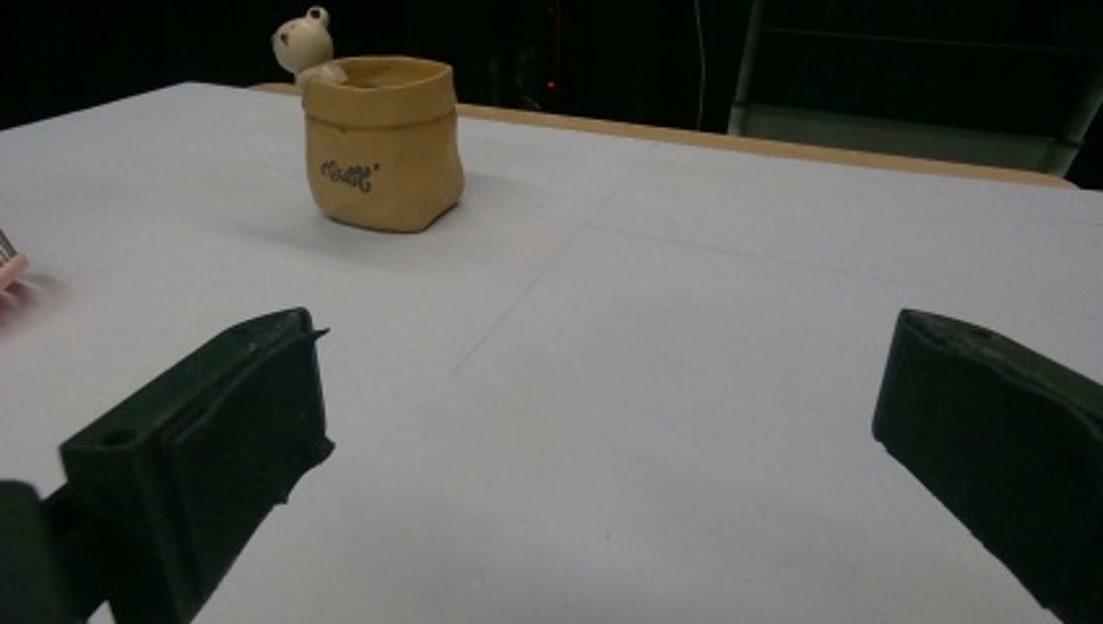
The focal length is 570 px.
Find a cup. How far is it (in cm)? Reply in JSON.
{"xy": [381, 139], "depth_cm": 27.6}
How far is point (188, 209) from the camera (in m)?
0.334
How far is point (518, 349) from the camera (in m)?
0.224
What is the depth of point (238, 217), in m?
0.324
